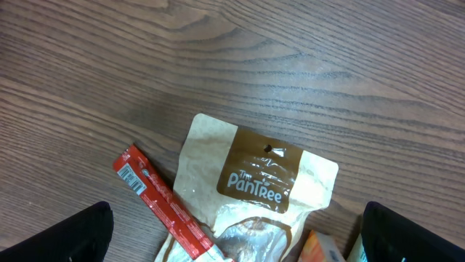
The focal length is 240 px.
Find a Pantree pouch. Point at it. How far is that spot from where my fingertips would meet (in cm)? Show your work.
Where the fingertips would meet: pixel (230, 215), depth ≈ 9.5 cm
Pantree pouch: pixel (252, 183), depth ≈ 22.0 cm
Forward = object depth - fingertip depth = 22.0 - 9.5 = 12.5 cm
Right of the fingertips ≈ 1.9 cm
Down from the fingertips ≈ 1.4 cm
Straight-line distance = √(forward² + right² + down²) = √(12.5² + 1.9² + 1.4²) = 12.7 cm
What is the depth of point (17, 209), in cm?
24.5
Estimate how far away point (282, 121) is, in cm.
23.5
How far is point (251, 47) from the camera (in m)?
0.223
